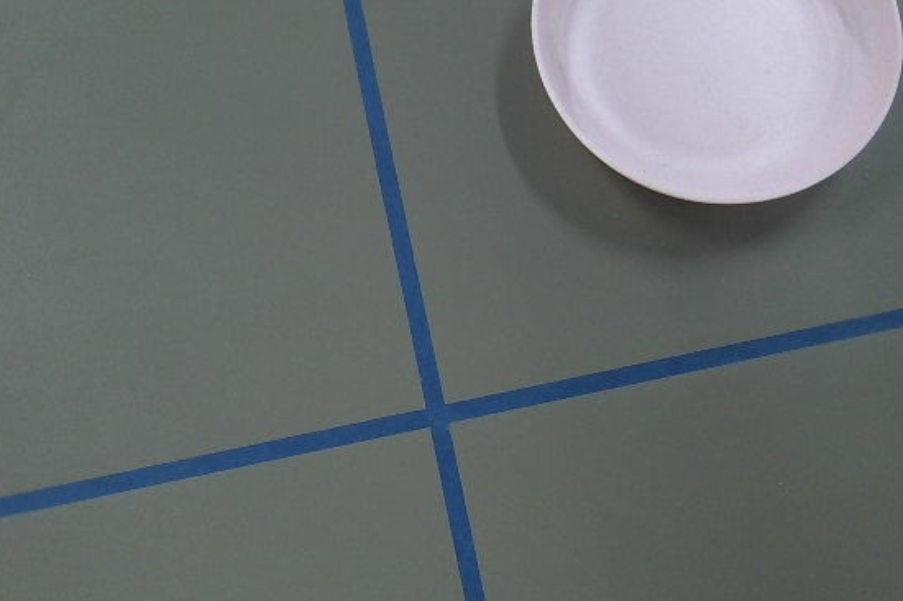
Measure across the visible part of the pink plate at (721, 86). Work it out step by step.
Actual size ≈ 18.7 cm
Opposite edges: (545, 87), (897, 87)
Size in pixels = 897 - 545 = 352 px
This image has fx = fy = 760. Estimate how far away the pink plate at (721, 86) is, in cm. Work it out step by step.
Distance = focal length × actual size / size in pixels = 760 × 18.7 / 352 = 40.4 cm
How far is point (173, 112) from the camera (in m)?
0.424
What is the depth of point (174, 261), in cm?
41.1
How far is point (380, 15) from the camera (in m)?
0.434
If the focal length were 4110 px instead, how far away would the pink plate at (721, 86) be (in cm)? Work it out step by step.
Distance = focal length × actual size / size in pixels = 4110 × 18.7 / 352 = 218.3 cm
